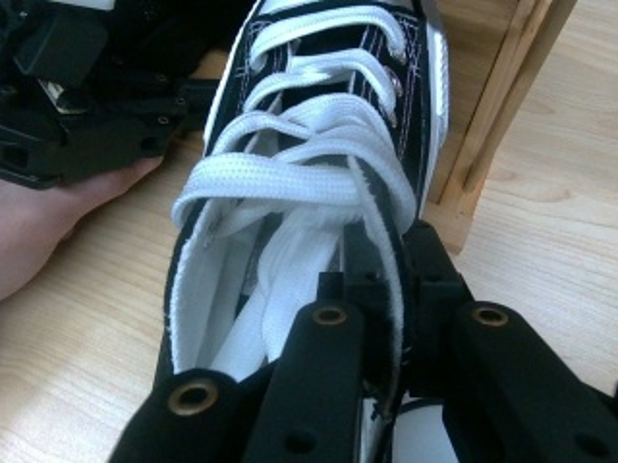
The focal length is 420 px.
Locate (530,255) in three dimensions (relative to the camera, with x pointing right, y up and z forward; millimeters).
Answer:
(125, -14, 227)

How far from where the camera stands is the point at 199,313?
12.1cm

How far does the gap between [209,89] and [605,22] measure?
0.288 meters

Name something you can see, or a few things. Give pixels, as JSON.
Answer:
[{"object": "rack leg", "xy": [485, 124]}]

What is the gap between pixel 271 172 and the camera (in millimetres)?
97

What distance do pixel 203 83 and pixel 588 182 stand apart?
23.6 centimetres

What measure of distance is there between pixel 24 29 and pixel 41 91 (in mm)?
27

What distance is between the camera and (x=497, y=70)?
268 millimetres

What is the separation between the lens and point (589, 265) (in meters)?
0.222

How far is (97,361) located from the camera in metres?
0.227

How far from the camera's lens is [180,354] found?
0.115 meters

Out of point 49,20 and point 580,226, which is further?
point 580,226

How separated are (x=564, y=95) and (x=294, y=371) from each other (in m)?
0.292

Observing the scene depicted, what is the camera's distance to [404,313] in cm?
7.9

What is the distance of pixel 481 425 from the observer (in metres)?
0.060

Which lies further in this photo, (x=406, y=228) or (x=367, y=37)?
(x=367, y=37)

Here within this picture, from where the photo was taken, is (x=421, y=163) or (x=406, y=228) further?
(x=421, y=163)

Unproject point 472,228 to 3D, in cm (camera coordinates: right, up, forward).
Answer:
(9.5, 0.2, 23.7)
